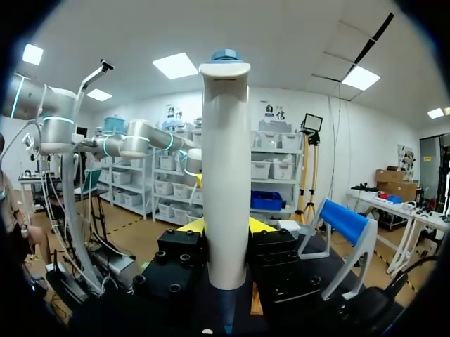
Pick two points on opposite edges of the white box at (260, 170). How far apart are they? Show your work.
Physical span ≈ 22.6 cm
Edge pixels: (260, 178), (261, 161)
Span in pixels = sqrt((261 - 260)^2 + (178 - 161)^2) = 17 px
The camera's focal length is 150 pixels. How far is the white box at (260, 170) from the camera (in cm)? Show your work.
Distance = focal length * physical span / span in pixels = 150 * 22.6 / 17 = 199.4 cm
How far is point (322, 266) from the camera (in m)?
0.384
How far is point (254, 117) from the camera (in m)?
2.553
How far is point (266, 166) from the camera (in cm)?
190.0
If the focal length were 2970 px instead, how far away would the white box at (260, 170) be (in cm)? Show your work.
Distance = focal length * physical span / span in pixels = 2970 * 22.6 / 17 = 3948.4 cm
